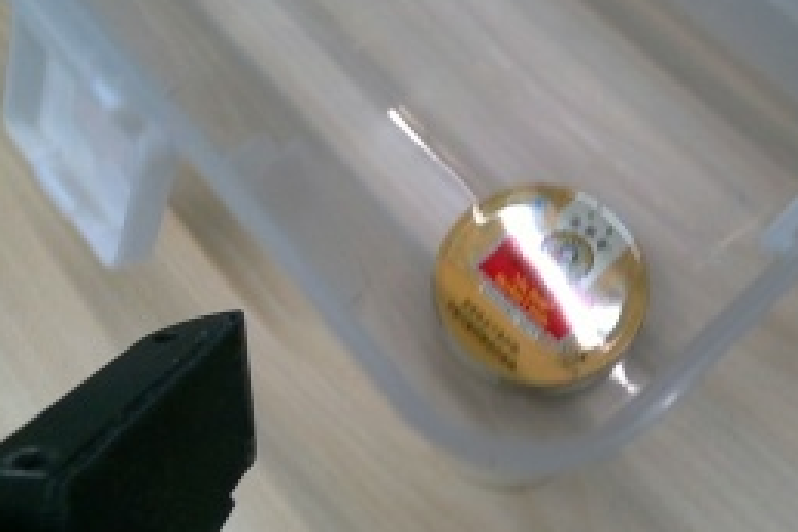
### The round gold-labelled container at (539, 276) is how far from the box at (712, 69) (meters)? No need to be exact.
Roughly 0.14 m

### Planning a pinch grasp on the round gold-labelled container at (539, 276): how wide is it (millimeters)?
Roughly 69 mm

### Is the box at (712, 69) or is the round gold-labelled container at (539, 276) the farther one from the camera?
The box

